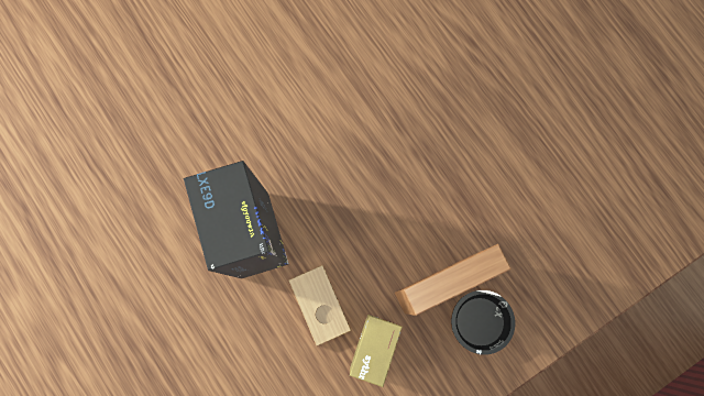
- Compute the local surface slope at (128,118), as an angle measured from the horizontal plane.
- 0 degrees
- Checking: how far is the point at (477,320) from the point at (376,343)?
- 11.6cm
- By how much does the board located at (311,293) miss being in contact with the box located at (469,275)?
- 5.0cm
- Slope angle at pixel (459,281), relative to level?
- 0 degrees
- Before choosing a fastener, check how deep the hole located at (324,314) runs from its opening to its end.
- 0.7cm
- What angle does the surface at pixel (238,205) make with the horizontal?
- 0 degrees
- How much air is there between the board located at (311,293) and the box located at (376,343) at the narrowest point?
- 1.0cm
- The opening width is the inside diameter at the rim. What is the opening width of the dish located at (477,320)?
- 4.9cm
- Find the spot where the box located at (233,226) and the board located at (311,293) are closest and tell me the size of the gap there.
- 1.4cm
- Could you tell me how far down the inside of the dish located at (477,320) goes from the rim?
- 1.4cm
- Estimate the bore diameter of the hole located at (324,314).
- 1.7cm
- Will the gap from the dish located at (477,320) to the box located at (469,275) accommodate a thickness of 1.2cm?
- No
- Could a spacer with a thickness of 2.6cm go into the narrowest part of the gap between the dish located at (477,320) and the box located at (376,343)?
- Yes
